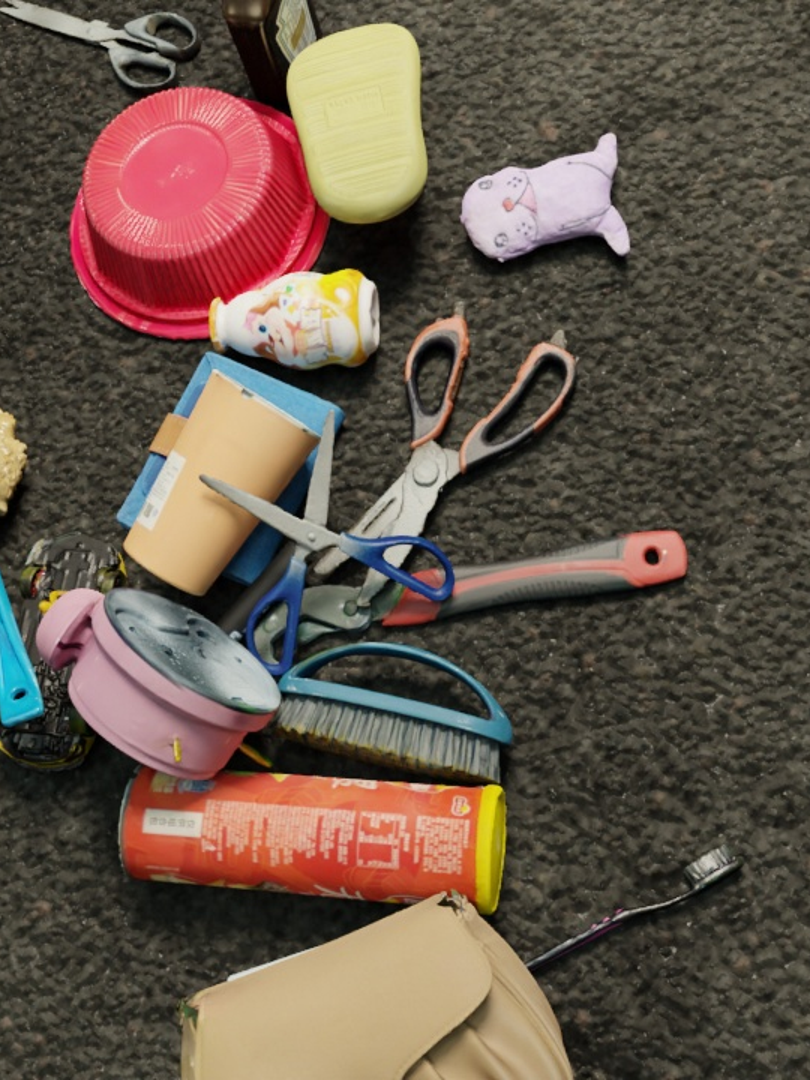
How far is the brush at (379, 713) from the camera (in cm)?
81.4
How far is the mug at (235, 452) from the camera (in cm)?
83.5
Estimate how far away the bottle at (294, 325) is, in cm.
90.2
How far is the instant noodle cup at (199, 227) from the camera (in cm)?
94.8
